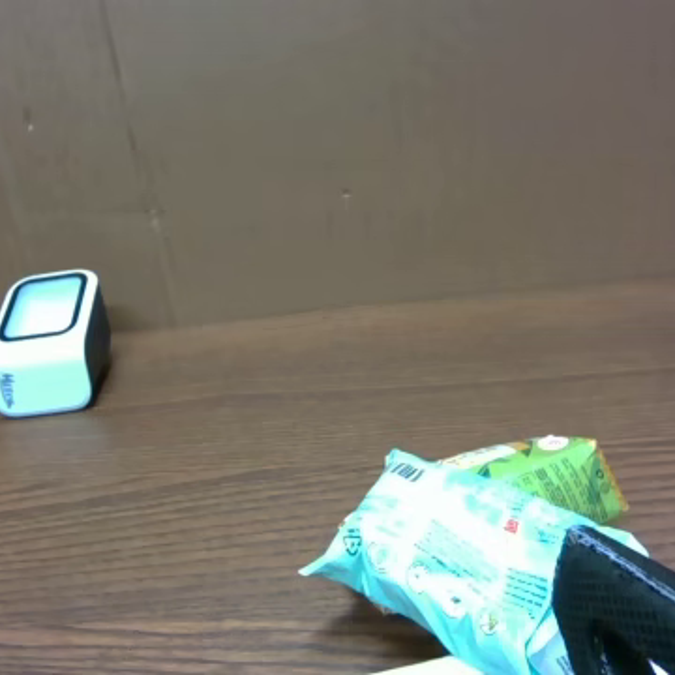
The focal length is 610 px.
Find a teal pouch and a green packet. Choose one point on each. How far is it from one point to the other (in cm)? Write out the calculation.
Teal pouch: at (447, 542), depth ~ 25.4 cm
Green packet: at (552, 465), depth ~ 29.4 cm
Gap in the image plane ~ 6.8 cm
Depth gap = 29.4 - 25.4 = 4.0 cm
Total distance = sqrt(gap in the image plane**2 + depth gap**2) = sqrt(6.8**2 + 4.0**2) = 7.9 cm
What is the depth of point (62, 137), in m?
0.592
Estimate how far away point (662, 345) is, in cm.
47.4
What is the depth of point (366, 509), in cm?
27.4
